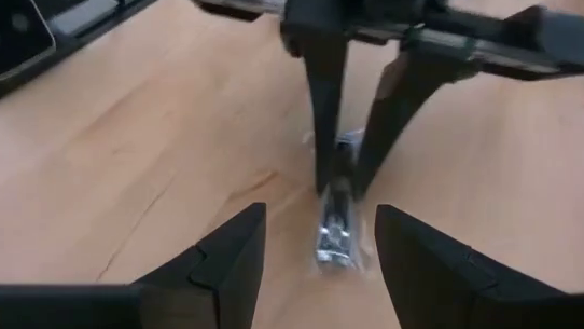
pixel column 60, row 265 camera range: 14.2 centimetres
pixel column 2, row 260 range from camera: 14.2 centimetres
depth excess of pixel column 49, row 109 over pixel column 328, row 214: 2.9 centimetres
